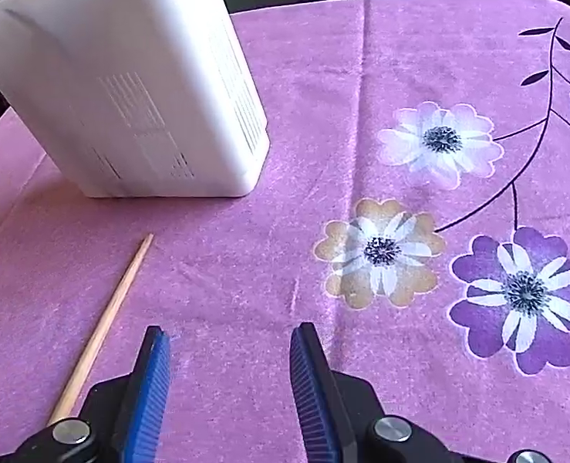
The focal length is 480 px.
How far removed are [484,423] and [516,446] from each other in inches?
0.66

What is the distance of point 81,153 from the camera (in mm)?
270

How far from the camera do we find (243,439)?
185mm

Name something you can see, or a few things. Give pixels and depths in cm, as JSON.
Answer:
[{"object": "floral-clothed table", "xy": [460, 182], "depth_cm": 24.2}]

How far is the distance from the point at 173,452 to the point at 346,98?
9.45 inches

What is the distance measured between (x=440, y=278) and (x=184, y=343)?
124mm

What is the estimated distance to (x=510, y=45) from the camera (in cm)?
30.8

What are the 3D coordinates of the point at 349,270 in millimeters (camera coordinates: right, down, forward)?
(31, 19, 226)

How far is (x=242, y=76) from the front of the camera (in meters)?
0.246

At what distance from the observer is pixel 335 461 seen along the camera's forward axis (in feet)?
0.248

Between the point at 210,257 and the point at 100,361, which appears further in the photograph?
the point at 210,257

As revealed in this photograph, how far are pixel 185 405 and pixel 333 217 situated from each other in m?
0.120

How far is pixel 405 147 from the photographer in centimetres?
27.0

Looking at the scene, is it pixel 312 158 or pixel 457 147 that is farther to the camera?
pixel 312 158

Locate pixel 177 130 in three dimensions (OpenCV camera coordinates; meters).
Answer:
(-0.055, -0.052, 0.237)

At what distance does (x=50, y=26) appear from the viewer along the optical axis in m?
0.190

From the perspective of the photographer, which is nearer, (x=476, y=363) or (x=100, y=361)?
(x=476, y=363)

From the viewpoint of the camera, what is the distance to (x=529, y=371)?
0.172m
